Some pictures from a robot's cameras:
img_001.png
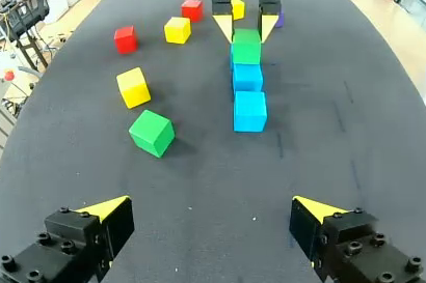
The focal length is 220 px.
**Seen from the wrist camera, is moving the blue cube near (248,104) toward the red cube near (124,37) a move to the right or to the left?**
left

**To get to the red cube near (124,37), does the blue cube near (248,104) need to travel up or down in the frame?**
up

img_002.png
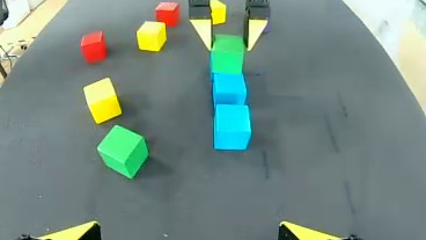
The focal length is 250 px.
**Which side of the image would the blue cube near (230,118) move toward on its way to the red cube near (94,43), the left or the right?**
left

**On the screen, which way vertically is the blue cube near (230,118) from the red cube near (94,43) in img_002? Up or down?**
down

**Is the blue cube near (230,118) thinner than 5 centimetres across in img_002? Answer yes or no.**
Yes

